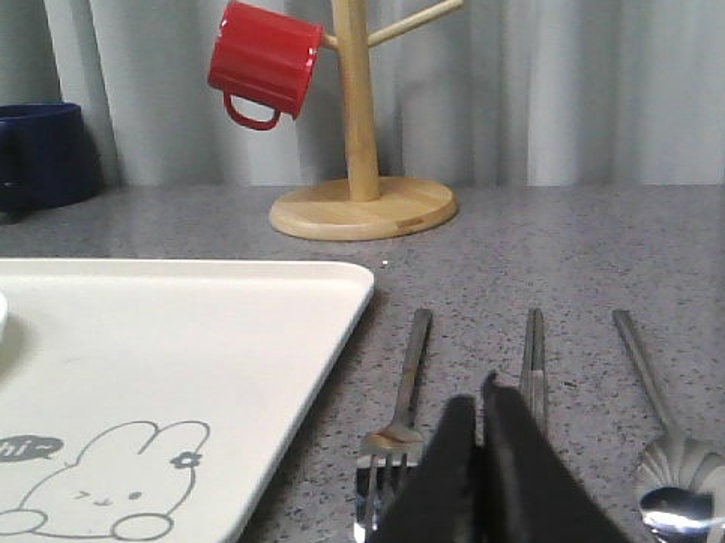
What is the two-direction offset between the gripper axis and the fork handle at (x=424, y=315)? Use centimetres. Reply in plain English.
Aligning the claw with the fork handle at (x=424, y=315) in the tool frame takes 3.1 cm left and 11.0 cm down.
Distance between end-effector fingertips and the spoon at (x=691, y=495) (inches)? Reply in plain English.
The distance from the fingertips to the spoon at (x=691, y=495) is 6.5 in.
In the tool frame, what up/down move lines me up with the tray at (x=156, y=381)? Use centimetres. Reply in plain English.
The gripper's vertical error to the tray at (x=156, y=381), expressed in its own frame, is 11.2 cm down.
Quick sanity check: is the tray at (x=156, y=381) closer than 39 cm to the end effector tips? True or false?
True.
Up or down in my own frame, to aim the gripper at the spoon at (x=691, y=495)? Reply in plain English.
To aim directly at the spoon at (x=691, y=495), the end effector must shift, in its own frame, down.
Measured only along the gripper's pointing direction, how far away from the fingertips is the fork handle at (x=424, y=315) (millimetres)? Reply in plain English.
The approach depth from the fingertips to the fork handle at (x=424, y=315) is about 273 mm.
